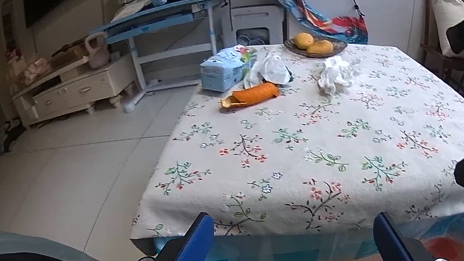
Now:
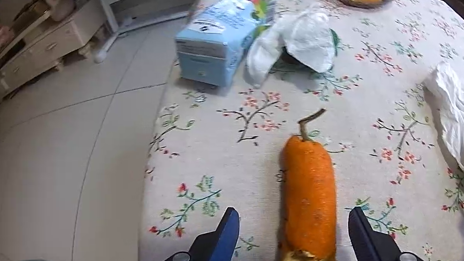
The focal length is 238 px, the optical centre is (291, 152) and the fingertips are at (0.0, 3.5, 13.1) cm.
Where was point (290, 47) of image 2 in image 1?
[266, 77]
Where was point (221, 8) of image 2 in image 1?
[223, 54]
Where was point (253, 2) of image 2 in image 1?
[241, 53]
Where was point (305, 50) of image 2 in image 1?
[273, 77]
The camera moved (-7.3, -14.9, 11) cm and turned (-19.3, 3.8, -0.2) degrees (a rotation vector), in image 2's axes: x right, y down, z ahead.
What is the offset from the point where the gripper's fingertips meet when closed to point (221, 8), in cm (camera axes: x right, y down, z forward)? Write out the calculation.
Match in image 1: (223, 54)
Lens distortion: large, but it has little effect on this depth
With the camera's turn undone = (223, 54) rotated by (19.3, -3.8, 0.2) degrees = (187, -65)
Shift in y = -65 − 8 = -73 px
Pixels from centre = -65 − 152 = -217 px
Depth = (focal length × move down − pixels from centre × move ahead) / shift = (238 × (-14.9) − (-217) × 11) / (-73) = (-3546.2 − (-2387)) / (-73) = -1159.2 / (-73) = 15.9 cm
Right of the camera ≈ -5.6 cm
Down from the camera ≈ -11.5 cm
From the fingertips = (right, down, depth) − fingertips = (-5.6, -11.5, 15.9) − (0.0, 3.5, 13.1) = (-5.6, -15.0, 2.8) cm
Is that point where the fingertips would close? no
